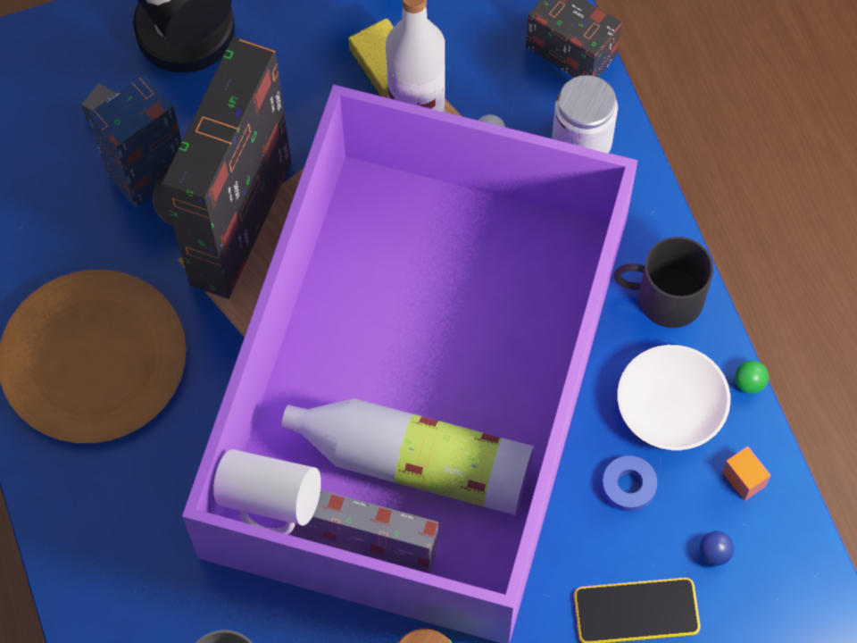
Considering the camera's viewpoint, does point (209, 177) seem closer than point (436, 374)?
Yes

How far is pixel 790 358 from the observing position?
342.2cm

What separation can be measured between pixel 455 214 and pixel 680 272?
30.8 cm

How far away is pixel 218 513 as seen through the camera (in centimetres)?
250.7

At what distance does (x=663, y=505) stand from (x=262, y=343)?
0.541 meters

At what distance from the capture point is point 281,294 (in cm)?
254.6

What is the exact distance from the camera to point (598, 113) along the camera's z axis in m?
2.637

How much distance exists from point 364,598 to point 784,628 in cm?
51.5

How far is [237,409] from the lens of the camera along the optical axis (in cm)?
246.1

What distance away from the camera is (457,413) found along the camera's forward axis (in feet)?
8.502

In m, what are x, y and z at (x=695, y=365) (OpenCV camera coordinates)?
(0.342, 0.057, 2.596)

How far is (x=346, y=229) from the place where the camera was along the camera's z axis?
269.6 centimetres

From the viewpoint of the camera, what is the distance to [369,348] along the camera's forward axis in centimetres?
262.8

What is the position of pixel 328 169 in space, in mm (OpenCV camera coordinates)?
(-130, -199, 2644)

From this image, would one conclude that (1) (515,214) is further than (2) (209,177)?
Yes

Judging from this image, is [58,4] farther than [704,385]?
Yes

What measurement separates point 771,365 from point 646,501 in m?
0.953
